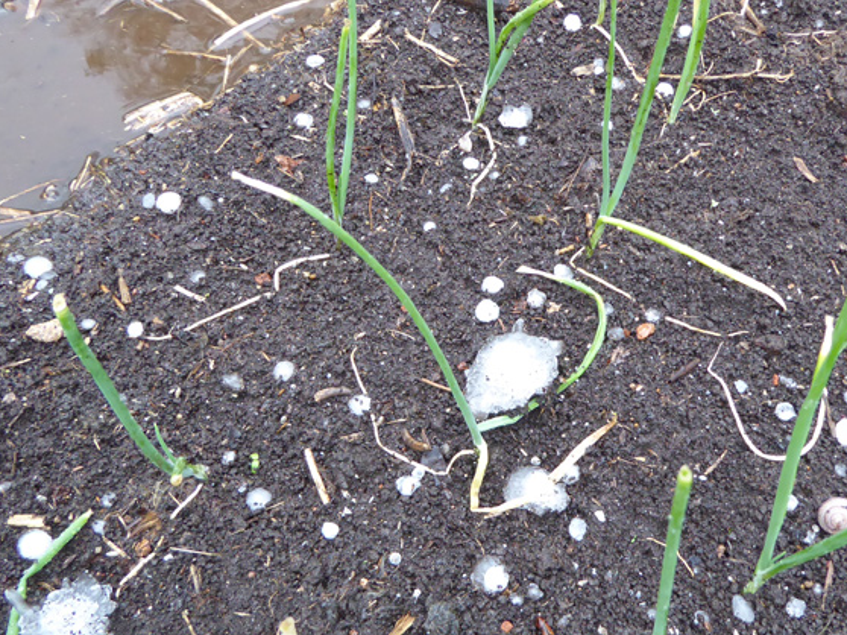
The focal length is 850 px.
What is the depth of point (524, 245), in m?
0.345
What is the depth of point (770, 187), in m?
0.357
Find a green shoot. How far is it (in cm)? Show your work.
Position in the image: (409, 310)
Edges: (236, 170), (488, 459)
Apparent size = sqrt((488 - 236)**2 + (459 - 170)**2) = 383 px
Physical size ~ 11.5 cm
Depth = focal length * physical size / apparent size = 850 * 11.5 / 383 = 25.5 cm
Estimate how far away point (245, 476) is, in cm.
30.5
